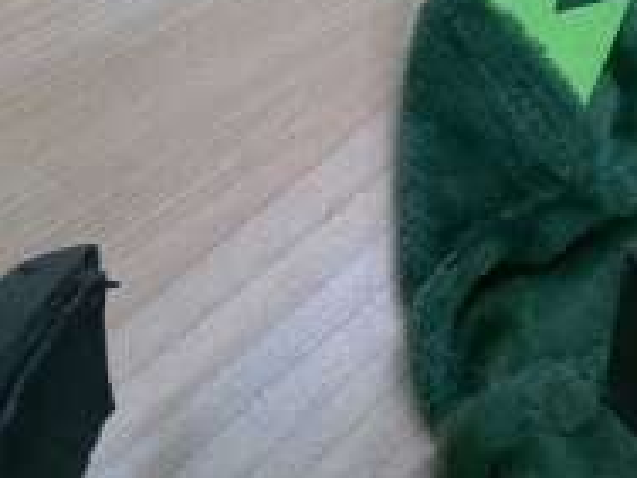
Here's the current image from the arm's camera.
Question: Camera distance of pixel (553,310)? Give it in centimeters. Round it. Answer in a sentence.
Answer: From the lens, pixel (553,310) is about 14 cm away.

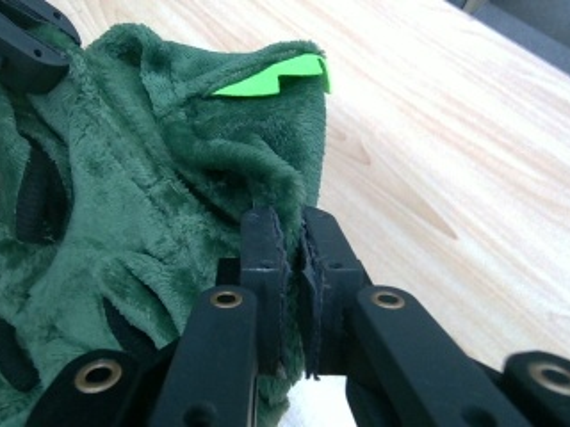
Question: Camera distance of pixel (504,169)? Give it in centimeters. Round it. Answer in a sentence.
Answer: From the lens, pixel (504,169) is about 28 cm away.

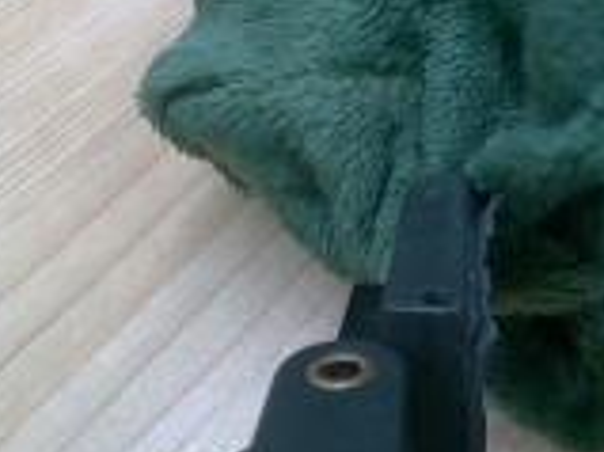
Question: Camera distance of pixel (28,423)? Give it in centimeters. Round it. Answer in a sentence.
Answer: From the lens, pixel (28,423) is about 16 cm away.

